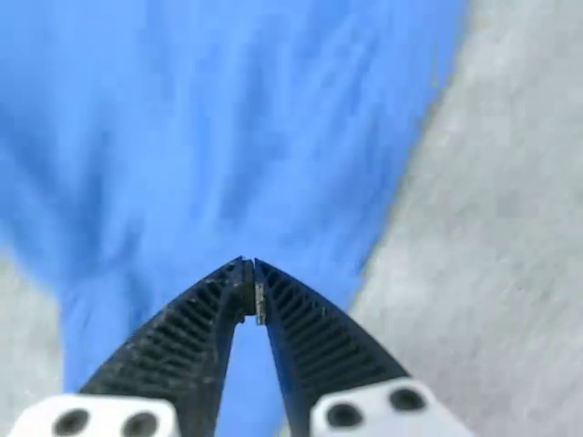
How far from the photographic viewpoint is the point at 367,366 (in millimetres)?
89

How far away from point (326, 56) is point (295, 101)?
0.84 inches

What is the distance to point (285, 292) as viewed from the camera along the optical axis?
116 millimetres

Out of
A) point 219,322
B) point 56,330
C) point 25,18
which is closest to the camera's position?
point 219,322

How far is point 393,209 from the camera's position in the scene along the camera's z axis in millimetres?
182

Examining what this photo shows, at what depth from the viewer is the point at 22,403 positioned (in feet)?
0.660

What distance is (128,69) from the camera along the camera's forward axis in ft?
0.552

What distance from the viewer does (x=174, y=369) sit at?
0.286 ft

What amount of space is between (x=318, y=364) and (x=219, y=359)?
0.082ft

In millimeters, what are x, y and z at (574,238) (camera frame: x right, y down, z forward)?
(130, 12, 187)

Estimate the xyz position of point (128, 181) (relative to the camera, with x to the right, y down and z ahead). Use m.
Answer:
(-0.068, -0.014, 0.178)

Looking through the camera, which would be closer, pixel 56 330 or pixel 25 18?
pixel 25 18

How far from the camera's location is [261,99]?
17.1 cm

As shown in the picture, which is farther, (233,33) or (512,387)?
(512,387)

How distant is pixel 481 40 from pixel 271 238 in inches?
4.66

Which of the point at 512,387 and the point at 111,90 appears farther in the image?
the point at 512,387

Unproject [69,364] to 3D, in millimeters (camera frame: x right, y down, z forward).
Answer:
(-103, 72, 198)

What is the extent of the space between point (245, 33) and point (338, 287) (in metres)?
0.116

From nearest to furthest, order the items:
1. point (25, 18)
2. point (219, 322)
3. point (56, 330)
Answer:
1. point (219, 322)
2. point (25, 18)
3. point (56, 330)

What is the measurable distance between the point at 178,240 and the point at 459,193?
0.409 ft

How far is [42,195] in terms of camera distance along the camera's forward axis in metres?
0.180

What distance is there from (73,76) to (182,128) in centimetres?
4.8

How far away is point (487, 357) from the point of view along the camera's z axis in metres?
0.201
